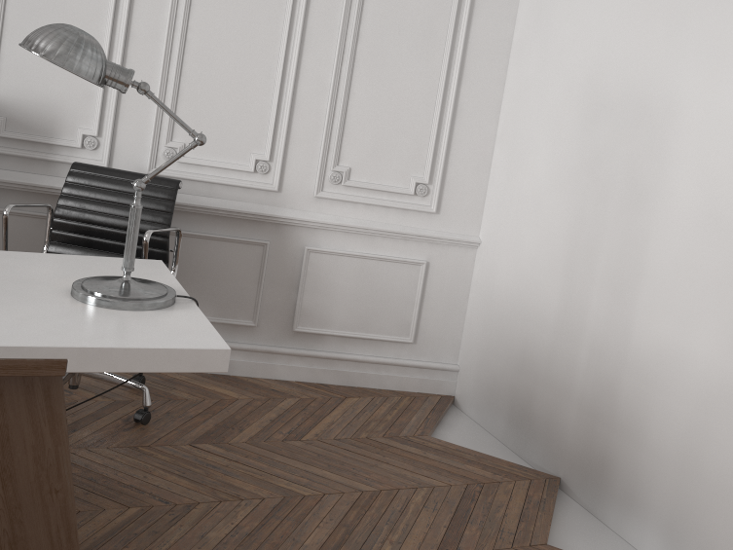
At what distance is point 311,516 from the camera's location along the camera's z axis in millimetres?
2953

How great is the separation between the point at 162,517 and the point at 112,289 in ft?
2.84

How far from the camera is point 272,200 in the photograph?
4.02m

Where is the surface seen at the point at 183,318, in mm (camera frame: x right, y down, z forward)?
(-468, 109, 2272)

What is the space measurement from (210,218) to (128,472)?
131cm

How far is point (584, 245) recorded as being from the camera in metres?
3.45

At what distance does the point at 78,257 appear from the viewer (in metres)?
2.75

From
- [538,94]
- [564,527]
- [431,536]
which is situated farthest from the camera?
[538,94]

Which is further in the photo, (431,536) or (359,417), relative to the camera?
(359,417)

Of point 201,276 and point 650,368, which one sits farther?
point 201,276

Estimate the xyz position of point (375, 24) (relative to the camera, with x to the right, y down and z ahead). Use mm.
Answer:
(38, -1155, 3891)

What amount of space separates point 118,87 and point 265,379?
2175mm

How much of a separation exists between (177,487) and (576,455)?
1521mm

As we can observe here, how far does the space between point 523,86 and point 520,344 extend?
1179mm

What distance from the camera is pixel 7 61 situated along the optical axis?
3.73m

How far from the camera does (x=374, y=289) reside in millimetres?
4167

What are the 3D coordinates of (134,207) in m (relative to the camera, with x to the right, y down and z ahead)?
(-0.62, -0.18, 2.33)

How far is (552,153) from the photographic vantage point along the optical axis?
145 inches

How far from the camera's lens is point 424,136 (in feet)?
13.3

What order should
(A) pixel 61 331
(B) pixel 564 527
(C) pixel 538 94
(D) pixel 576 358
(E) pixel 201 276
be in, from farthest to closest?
(E) pixel 201 276, (C) pixel 538 94, (D) pixel 576 358, (B) pixel 564 527, (A) pixel 61 331

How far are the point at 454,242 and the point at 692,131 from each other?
1466 mm

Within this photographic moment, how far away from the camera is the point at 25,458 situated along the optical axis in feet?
6.73

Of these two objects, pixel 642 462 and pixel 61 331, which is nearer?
pixel 61 331
